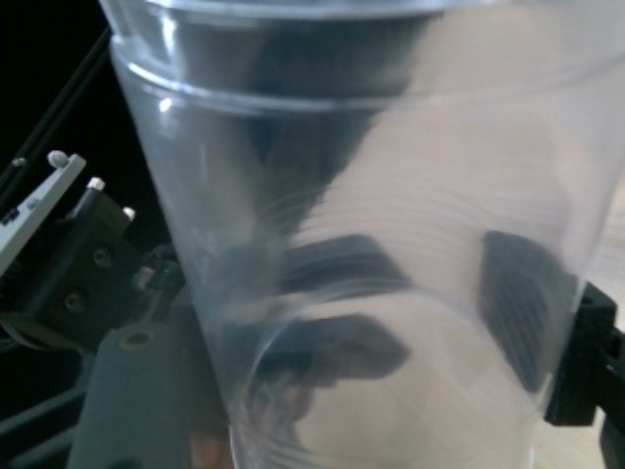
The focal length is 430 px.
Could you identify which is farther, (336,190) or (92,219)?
(92,219)

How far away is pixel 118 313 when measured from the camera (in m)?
0.177

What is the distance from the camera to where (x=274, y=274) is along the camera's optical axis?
6.3cm

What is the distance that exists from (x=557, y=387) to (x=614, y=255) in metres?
0.165

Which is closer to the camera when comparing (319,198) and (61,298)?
(319,198)

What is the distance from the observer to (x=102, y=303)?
173mm

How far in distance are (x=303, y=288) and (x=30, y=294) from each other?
137 mm

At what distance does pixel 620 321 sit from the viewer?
0.183 meters

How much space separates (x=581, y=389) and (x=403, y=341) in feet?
0.127

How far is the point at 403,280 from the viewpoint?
6.1 cm

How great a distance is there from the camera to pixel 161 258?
0.634 feet

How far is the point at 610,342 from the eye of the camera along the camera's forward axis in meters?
0.071

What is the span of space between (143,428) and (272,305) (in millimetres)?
23

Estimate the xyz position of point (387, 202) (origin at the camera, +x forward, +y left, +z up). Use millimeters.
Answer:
(57, -10, 4)

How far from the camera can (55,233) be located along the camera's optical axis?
0.555 ft

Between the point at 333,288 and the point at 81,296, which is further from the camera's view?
the point at 81,296

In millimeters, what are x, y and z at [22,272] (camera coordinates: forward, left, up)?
(160, 105, -14)
